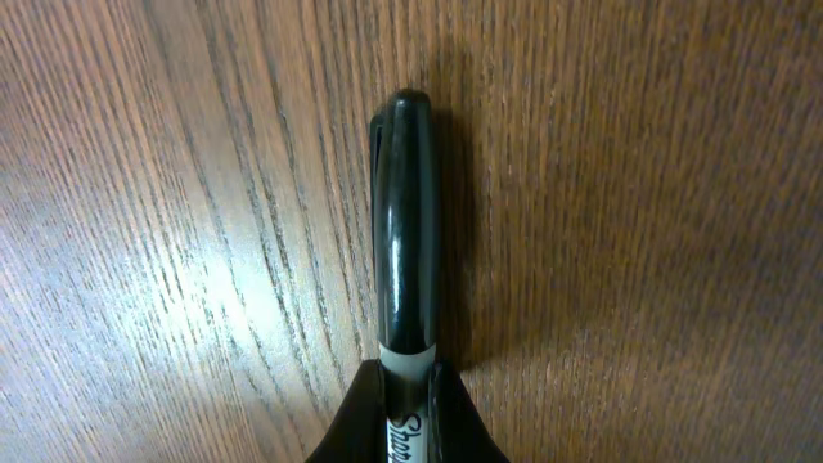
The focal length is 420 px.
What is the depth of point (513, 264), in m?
0.09
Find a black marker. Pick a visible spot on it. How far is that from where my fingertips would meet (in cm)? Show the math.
Where the fingertips would meet: at (408, 380), depth ~ 9.5 cm
Black marker: at (404, 167), depth ~ 7.2 cm
Forward = object depth - fingertip depth = 7.2 - 9.5 = -2.3 cm
Right of the fingertips ~ -0.1 cm
Down from the fingertips ~ -4.5 cm
Distance = sqrt(forward**2 + right**2 + down**2) = sqrt((-2.3)**2 + (-0.1)**2 + (-4.5)**2) = 5.1 cm
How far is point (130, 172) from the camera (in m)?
0.09
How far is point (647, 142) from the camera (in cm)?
7.7
